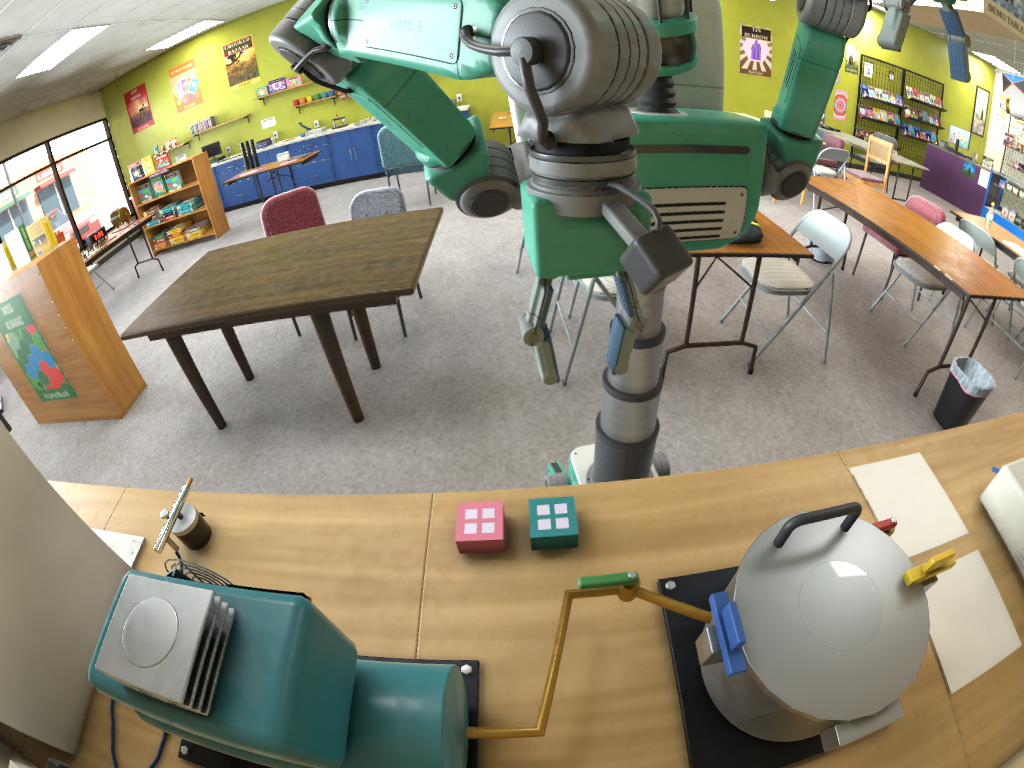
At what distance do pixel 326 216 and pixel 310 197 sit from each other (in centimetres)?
254.5

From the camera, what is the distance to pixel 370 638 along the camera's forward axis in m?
0.515

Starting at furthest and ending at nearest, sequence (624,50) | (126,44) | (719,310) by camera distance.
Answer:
(126,44)
(719,310)
(624,50)

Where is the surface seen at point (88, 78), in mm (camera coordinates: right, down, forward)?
(-6701, -4834, 3917)

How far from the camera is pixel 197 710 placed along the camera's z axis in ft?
0.669

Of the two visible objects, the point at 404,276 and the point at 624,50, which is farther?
the point at 404,276

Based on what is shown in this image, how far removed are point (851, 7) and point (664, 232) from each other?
0.638 metres

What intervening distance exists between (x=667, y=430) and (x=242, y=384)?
2388mm

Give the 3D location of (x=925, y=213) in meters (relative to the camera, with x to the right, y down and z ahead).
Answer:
(3.134, -1.292, 2.341)

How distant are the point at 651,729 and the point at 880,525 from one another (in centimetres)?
38.8

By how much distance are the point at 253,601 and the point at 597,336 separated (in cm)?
238.8

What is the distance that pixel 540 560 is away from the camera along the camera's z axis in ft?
1.952

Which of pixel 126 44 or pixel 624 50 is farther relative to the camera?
pixel 126 44

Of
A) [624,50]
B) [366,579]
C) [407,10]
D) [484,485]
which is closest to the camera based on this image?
[624,50]

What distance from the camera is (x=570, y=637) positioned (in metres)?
0.505

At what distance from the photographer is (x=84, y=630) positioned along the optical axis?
0.421 meters

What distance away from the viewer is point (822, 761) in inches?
12.50

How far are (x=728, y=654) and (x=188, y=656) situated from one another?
41.0 cm

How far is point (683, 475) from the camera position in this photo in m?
0.681

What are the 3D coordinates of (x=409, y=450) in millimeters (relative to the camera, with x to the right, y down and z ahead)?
(-449, 292, 1982)

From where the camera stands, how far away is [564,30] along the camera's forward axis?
17.1 cm

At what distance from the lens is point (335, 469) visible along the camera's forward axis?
192.0cm

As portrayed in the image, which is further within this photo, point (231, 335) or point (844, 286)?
point (844, 286)
